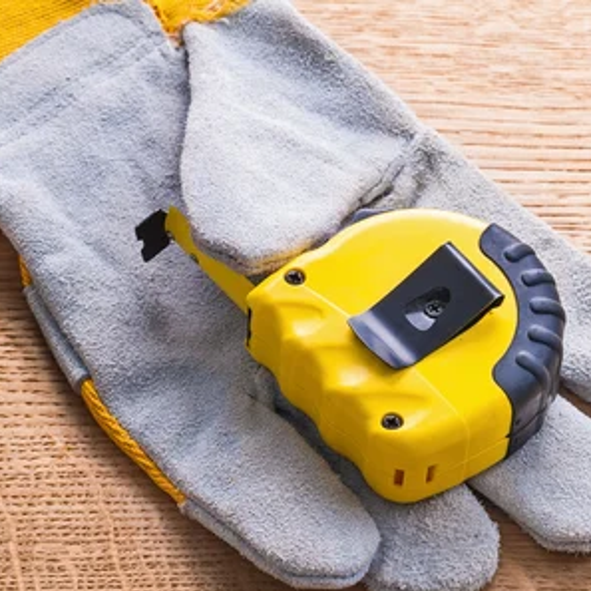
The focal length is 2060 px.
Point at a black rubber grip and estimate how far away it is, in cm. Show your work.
Location: (530, 335)
Edge pixels: (520, 241), (536, 432)
Span in pixels = √((536 − 520)² + (432 − 241)²) = 192 px
True span ≈ 4.9 cm
Distance from the camera = focal length × true span / span in pixels = 2060 × 4.9 / 192 = 52.6 cm
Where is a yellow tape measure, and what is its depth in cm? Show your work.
Location: (402, 341)
Edge pixels: (136, 233), (554, 393)
Span in pixels = √((554 − 136)² + (393 − 233)²) = 448 px
True span ≈ 11.3 cm
Distance from the camera = focal length × true span / span in pixels = 2060 × 11.3 / 448 = 52.0 cm
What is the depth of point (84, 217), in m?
0.563
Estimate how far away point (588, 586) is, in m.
0.539
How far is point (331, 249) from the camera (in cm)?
53.4
